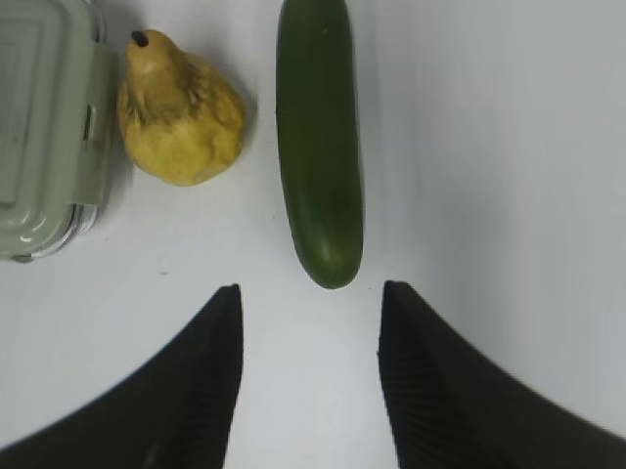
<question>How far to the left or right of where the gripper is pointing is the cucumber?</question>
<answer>right by 0.7cm</answer>
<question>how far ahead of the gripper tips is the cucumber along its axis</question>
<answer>15.2cm</answer>
